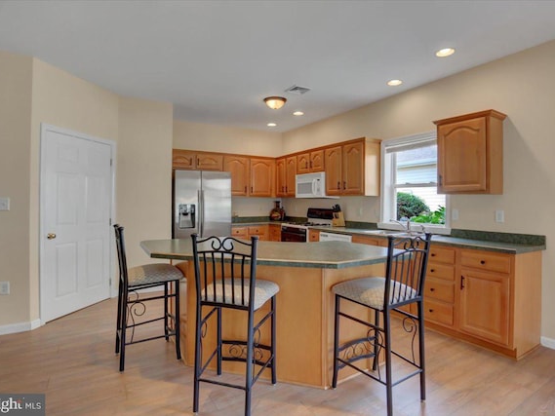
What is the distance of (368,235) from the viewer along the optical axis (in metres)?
3.91

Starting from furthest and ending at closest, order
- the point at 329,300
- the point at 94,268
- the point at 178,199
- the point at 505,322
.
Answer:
the point at 178,199
the point at 94,268
the point at 505,322
the point at 329,300

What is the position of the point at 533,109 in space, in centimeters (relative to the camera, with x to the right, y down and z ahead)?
(235, -91, 294)

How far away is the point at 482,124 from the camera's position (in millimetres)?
3034

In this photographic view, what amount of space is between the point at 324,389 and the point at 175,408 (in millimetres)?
961

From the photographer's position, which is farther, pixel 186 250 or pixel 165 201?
pixel 165 201

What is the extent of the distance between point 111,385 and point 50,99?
298cm

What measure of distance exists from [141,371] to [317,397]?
1330mm

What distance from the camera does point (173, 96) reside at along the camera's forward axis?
4538 millimetres

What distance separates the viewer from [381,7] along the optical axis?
2379mm

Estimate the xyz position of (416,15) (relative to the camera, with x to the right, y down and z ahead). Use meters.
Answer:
(1.05, -1.47, 2.46)

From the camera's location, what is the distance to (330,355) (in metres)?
2.25

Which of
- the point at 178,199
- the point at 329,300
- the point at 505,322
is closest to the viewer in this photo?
the point at 329,300

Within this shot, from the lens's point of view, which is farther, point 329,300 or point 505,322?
point 505,322

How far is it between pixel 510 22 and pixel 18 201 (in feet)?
15.4

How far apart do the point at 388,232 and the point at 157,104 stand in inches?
144

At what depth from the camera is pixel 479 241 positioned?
3.21 m

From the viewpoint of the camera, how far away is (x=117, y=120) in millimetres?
4546

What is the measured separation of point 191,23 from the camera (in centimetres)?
268

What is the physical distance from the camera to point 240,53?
318 centimetres

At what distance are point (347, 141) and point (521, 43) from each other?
7.19ft

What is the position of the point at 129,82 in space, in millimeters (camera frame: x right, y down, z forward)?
(-1771, -1508, 4016)

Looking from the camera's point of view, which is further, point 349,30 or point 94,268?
point 94,268
